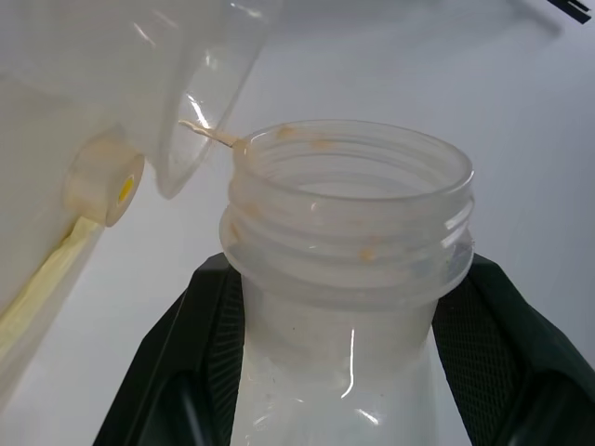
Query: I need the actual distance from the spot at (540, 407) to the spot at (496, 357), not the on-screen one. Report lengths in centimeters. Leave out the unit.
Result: 0.9
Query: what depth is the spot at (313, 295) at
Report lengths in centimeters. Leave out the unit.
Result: 6.9
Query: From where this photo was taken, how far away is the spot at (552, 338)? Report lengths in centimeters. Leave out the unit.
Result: 6.1
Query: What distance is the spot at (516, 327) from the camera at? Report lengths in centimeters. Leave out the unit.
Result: 6.3
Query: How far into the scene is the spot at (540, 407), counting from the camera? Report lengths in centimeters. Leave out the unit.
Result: 5.9
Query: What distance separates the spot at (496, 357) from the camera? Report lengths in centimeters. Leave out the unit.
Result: 6.4
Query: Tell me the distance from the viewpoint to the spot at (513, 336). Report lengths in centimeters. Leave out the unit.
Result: 6.2
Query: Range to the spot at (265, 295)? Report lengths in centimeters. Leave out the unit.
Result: 7.2
